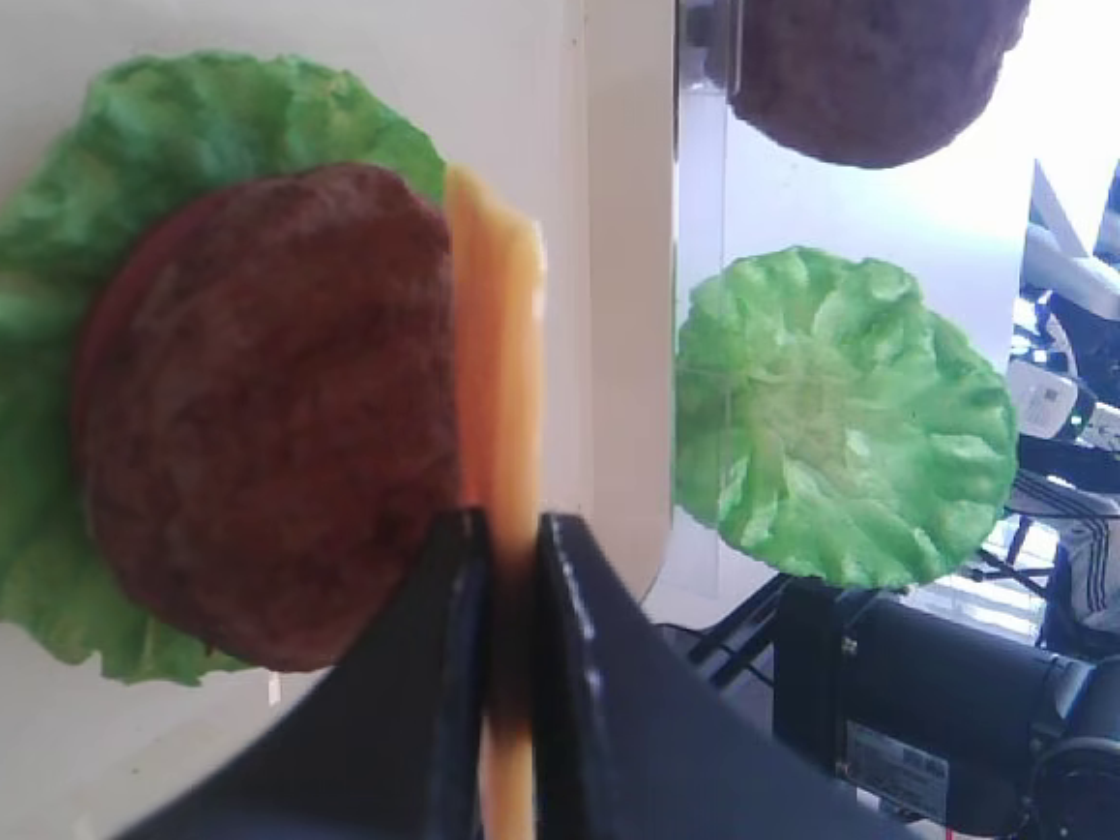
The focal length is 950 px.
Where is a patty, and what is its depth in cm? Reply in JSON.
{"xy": [265, 434], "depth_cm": 15.7}
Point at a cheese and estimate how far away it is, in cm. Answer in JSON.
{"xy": [515, 384], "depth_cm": 10.2}
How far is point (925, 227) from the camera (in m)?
0.489
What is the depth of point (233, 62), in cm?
16.5
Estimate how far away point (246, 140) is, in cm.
17.0
